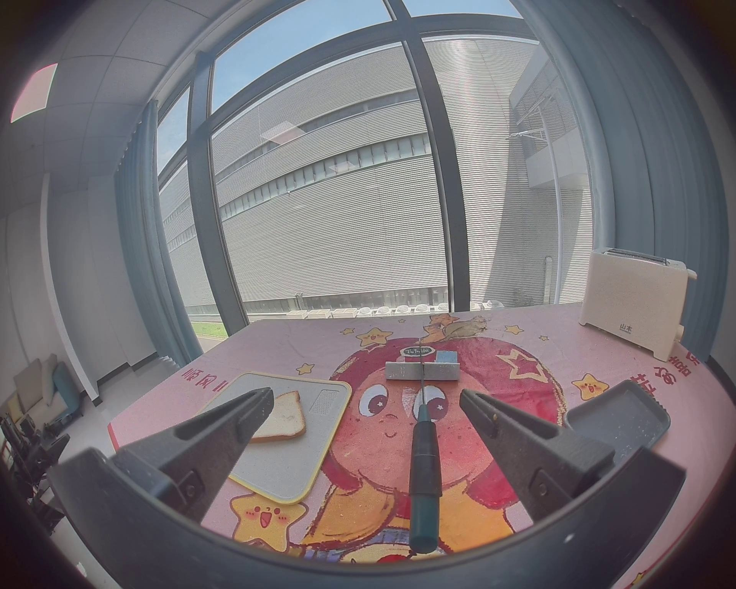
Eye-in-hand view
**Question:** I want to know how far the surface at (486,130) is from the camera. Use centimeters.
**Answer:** Around 57 centimeters

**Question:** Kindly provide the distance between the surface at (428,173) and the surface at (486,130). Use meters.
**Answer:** Around 0.30 meters

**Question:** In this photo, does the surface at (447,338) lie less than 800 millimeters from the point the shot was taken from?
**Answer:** Yes

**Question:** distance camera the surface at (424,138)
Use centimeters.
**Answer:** Around 71 centimeters

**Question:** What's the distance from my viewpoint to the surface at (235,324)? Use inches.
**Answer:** Around 51 inches

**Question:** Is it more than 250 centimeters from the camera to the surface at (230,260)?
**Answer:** No

